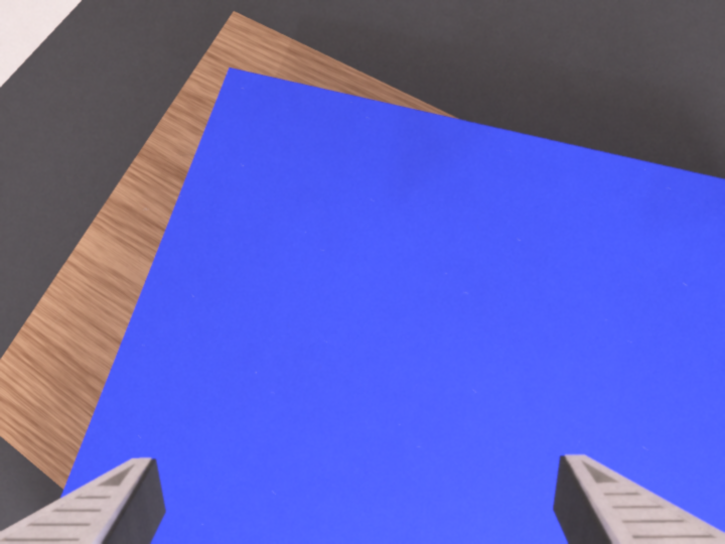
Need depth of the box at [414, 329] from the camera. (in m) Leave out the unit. 0.185
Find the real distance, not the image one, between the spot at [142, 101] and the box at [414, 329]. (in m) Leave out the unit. 0.197
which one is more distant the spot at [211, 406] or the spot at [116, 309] spot at [116, 309]
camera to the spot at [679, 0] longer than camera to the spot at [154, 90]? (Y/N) N
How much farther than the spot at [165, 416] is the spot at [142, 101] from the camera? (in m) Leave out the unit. 0.076
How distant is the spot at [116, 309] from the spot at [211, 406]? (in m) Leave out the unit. 0.092
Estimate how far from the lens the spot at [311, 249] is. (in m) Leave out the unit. 0.197
